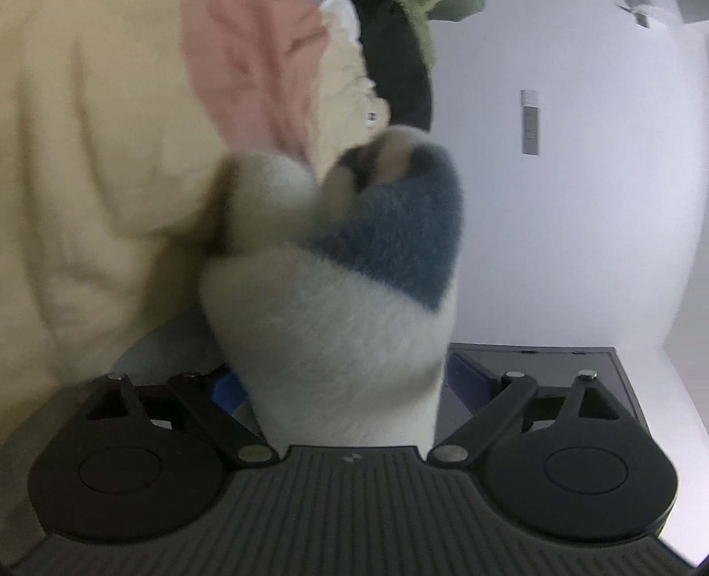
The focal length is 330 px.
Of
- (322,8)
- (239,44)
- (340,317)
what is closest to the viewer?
(340,317)

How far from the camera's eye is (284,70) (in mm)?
183

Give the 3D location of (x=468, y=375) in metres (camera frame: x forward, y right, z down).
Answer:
(0.111, 0.041, 0.034)

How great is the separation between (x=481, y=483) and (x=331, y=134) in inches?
12.45

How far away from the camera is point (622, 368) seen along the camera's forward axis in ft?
5.396

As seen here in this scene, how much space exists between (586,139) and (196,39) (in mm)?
1975

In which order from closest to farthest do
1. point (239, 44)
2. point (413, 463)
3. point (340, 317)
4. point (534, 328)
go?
point (413, 463) → point (340, 317) → point (239, 44) → point (534, 328)

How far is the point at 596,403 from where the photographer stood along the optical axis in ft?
0.243

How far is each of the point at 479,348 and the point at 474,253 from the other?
0.656 metres

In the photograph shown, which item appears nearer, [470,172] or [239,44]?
[239,44]

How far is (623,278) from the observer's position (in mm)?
1627

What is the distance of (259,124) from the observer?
0.141m

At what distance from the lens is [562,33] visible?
44.46 inches

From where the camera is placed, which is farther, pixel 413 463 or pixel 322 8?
pixel 322 8

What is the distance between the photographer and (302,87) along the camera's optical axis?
22.4 cm

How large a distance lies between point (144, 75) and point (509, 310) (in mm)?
2152

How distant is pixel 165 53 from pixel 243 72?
0.217ft

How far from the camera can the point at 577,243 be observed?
1.644 meters

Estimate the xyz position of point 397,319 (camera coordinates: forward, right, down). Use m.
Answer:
(0.093, 0.012, 0.011)

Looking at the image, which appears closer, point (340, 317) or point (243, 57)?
point (340, 317)

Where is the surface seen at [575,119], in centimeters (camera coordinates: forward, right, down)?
(134.6, 120.1, -88.6)

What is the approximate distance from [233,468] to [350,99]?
378mm

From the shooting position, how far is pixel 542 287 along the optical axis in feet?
5.955
